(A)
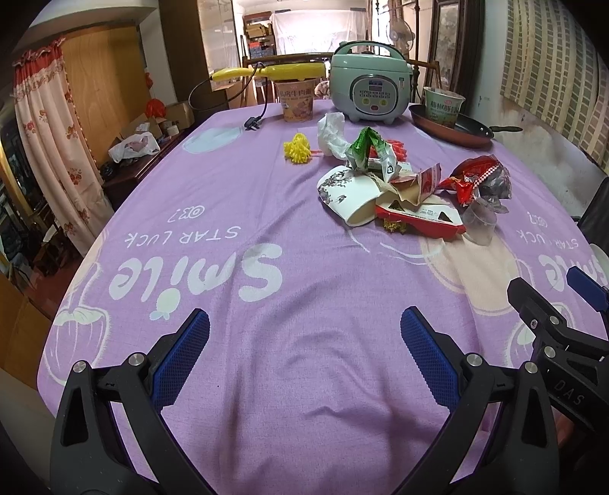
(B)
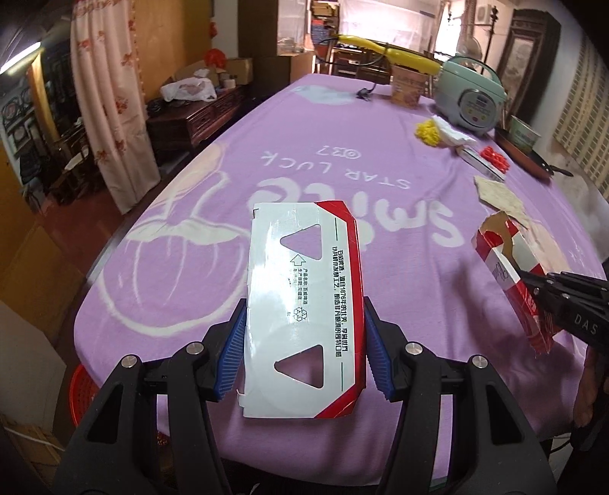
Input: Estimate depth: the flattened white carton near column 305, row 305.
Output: ~10.7 cm.
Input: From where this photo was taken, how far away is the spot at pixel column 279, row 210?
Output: ~13.5 cm.
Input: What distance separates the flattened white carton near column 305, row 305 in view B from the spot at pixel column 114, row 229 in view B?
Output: ~189.9 cm.
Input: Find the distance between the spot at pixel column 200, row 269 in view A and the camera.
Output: ~23.8 cm.
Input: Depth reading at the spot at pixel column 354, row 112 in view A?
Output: ~49.9 cm.
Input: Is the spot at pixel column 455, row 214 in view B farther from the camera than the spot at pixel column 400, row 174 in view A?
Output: No.
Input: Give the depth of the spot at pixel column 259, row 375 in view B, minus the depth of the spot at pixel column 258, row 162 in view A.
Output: -30.7 cm.
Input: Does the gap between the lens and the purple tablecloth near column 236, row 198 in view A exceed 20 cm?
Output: Yes.
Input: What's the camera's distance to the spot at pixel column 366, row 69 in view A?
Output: ~40.6 cm.
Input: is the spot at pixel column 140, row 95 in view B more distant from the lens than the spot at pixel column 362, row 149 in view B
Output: Yes.
